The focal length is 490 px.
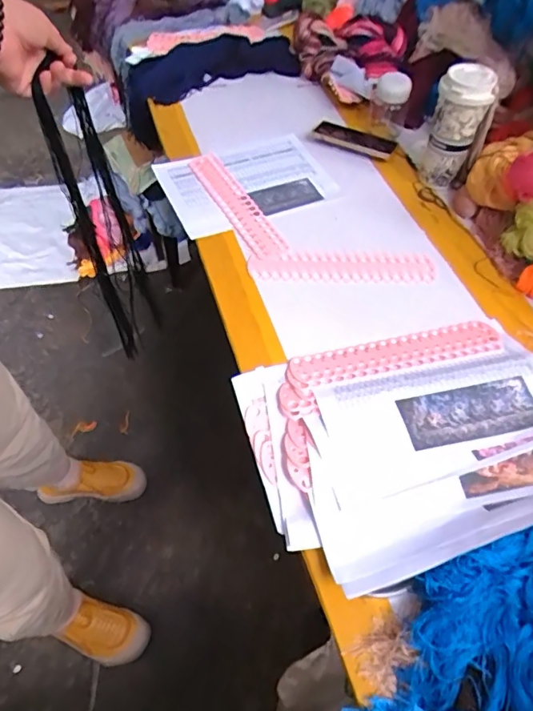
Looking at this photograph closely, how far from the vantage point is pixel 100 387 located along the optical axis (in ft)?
4.65

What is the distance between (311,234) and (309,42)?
1.917ft

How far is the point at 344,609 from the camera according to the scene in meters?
0.49

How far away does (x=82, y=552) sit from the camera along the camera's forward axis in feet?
3.79

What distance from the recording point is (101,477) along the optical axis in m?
1.17

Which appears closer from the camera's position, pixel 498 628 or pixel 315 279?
pixel 498 628

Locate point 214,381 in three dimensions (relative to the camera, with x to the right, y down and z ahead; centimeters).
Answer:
(-15.8, 7.8, 146.1)

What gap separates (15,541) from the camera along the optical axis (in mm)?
625

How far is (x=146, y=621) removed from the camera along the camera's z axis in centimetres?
105.6

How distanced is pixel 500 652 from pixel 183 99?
3.763 ft

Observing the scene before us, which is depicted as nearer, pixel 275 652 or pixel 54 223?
pixel 275 652

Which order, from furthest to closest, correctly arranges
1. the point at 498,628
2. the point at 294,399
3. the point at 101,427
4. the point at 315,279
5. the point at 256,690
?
the point at 101,427 > the point at 256,690 > the point at 315,279 > the point at 294,399 > the point at 498,628

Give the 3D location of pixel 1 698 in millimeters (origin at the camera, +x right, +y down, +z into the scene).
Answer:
(-536, 692, 980)

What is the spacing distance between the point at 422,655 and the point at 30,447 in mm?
731

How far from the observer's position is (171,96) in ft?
3.50

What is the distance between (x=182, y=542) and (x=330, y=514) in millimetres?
713

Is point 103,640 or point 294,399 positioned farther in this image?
point 103,640

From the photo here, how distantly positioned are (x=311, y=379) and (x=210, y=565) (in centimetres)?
66.4

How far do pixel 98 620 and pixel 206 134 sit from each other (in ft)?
3.50

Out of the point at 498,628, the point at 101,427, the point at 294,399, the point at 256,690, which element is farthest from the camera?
the point at 101,427

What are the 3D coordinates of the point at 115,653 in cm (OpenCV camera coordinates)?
(-31.0, 61.2, 99.7)

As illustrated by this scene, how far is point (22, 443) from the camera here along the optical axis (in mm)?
833

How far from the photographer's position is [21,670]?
39.66 inches
